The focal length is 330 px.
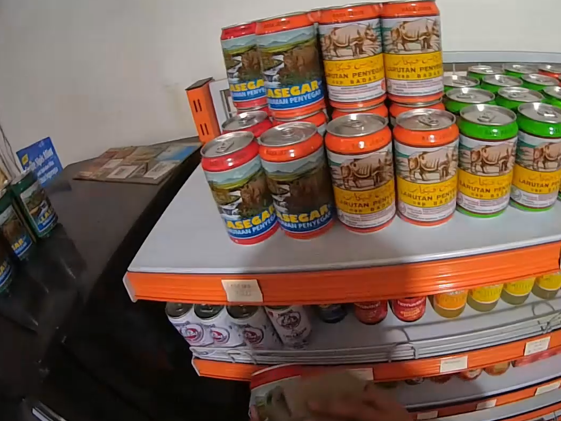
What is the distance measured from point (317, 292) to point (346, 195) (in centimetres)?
10.4

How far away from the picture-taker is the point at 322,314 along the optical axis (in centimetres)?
48.5

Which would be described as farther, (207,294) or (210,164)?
(207,294)

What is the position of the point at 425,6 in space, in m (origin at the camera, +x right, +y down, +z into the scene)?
(0.131, -0.202, 0.253)

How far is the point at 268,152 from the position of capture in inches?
12.24

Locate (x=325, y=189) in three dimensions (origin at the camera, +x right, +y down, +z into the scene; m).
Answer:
(0.046, -0.021, 0.330)

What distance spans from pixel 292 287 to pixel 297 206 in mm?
84

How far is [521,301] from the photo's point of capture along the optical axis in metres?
0.39

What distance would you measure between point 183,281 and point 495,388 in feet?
2.06

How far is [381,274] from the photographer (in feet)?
1.00

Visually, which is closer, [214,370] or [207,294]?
[207,294]

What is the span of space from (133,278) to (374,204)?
318mm

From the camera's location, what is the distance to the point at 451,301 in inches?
15.89

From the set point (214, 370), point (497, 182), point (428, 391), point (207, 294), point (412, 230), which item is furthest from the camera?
point (428, 391)

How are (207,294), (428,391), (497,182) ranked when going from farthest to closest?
(428,391), (207,294), (497,182)

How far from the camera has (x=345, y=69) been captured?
303 millimetres

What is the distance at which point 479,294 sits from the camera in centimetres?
39.6

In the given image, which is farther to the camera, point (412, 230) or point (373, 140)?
point (412, 230)

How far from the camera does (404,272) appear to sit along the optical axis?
0.30 m

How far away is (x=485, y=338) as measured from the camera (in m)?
0.38

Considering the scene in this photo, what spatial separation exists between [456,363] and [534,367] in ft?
1.04

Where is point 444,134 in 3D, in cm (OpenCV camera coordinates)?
(14.7, -6.9, 26.6)

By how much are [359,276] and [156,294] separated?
254 millimetres
